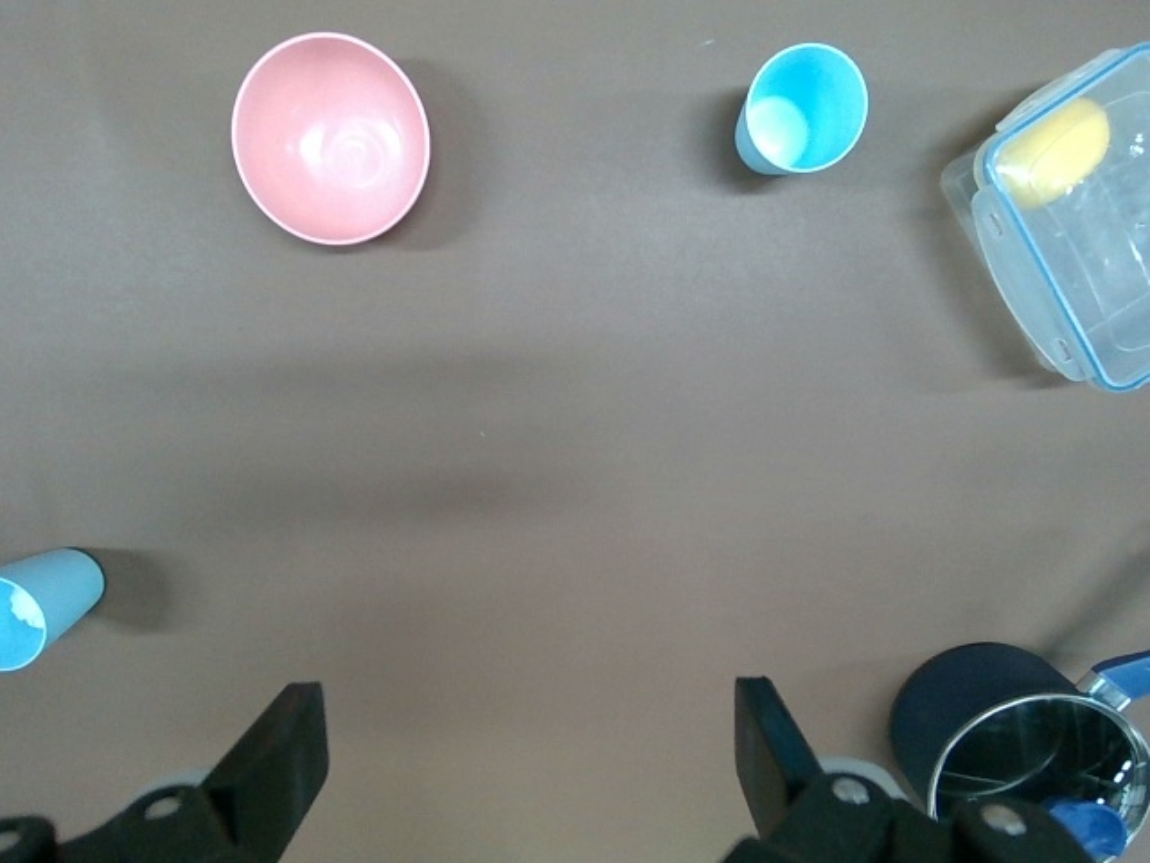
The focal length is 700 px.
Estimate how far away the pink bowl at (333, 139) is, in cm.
46.8
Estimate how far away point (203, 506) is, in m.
0.58
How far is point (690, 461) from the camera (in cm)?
56.4
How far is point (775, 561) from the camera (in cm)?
58.3
